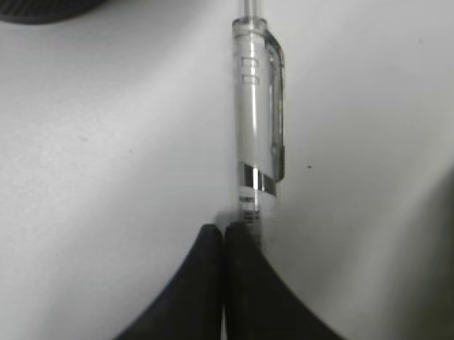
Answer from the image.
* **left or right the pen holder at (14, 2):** Left
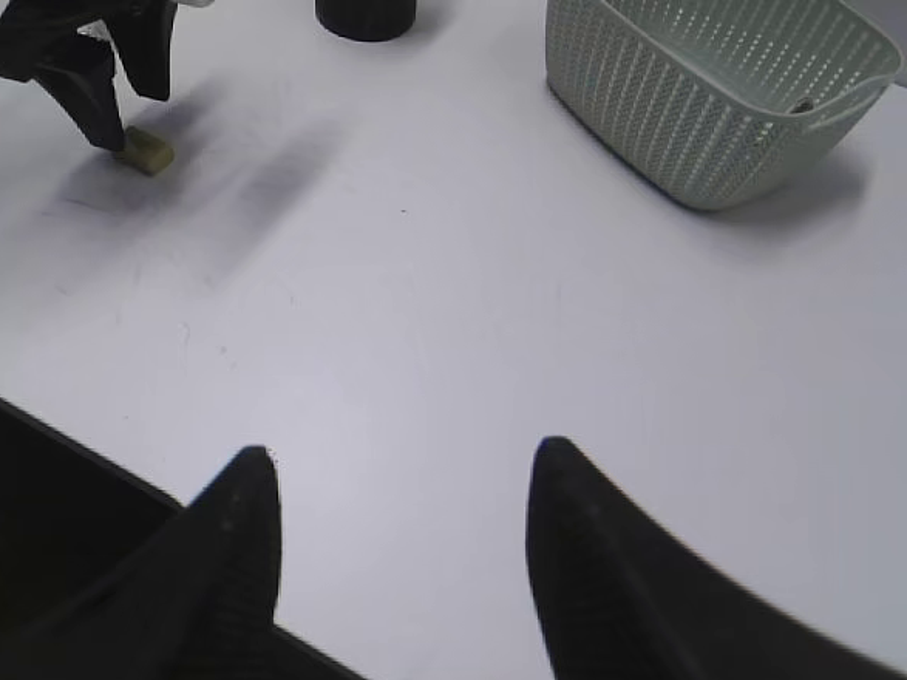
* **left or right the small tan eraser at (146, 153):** Left
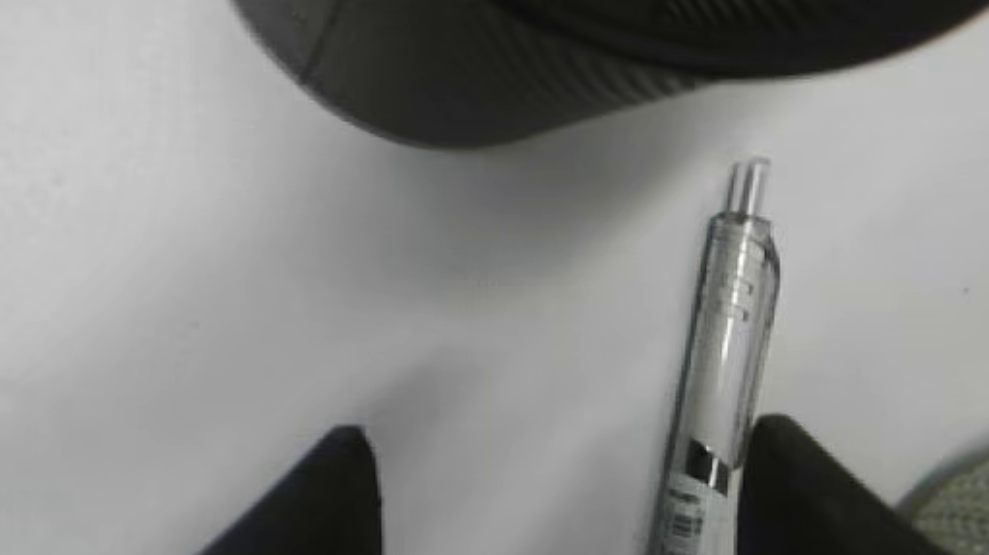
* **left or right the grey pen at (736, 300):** Right
